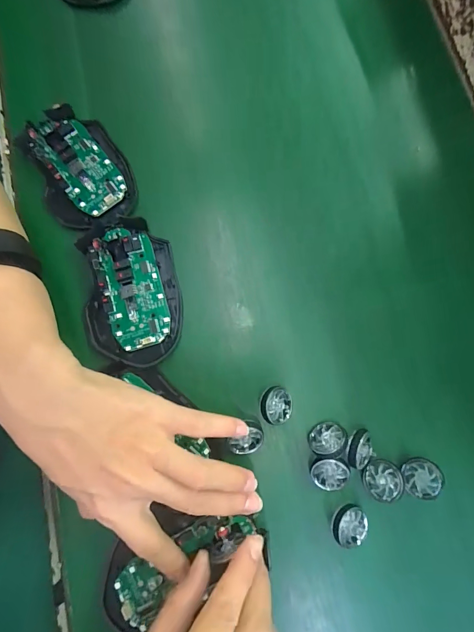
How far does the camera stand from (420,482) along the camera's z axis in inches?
9.22

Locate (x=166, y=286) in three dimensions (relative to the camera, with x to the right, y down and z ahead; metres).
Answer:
(-0.057, -0.023, 0.273)

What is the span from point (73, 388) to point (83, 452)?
0.115ft

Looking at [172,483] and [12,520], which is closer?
[172,483]

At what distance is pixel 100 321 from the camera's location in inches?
10.80

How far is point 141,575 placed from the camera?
0.769 ft

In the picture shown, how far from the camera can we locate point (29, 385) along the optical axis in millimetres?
186

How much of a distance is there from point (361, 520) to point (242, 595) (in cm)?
9.4

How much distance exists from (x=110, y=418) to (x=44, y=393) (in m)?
0.037

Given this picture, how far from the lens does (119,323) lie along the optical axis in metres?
0.265

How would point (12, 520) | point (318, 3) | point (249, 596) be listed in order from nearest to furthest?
point (249, 596) < point (12, 520) < point (318, 3)

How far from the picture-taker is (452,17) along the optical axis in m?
0.321

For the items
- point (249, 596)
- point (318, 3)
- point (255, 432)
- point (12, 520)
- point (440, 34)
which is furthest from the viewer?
point (318, 3)

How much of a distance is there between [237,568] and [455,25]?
0.483m

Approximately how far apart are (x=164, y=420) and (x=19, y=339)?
92 millimetres

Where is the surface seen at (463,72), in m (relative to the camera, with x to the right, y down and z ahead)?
(0.210, -0.226, 0.308)

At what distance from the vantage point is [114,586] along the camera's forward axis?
23.3 cm

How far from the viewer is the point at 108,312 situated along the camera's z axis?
10.42 inches

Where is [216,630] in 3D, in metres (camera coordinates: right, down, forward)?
(-0.010, 0.156, 0.172)

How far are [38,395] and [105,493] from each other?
0.212 feet

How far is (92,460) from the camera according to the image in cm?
18.9

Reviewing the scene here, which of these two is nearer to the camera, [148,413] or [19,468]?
[148,413]

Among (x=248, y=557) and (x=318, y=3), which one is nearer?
(x=248, y=557)
